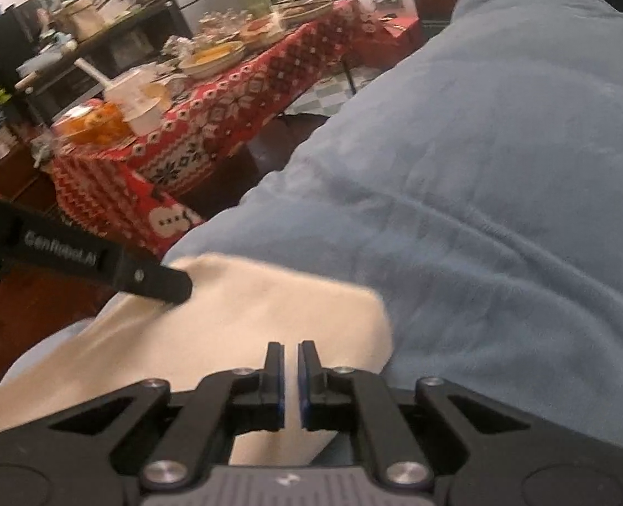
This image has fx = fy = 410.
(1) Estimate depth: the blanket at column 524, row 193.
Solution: 9.2 inches
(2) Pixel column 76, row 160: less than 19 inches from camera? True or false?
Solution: False
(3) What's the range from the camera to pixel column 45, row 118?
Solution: 69.5 inches
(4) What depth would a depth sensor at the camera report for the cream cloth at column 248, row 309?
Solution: 6.5 inches
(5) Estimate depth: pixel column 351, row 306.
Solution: 6.3 inches
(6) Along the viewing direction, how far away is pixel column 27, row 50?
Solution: 62.9 inches
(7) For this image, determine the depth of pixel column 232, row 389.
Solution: 3.6 inches
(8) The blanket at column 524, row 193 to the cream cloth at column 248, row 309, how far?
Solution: 7.3 inches
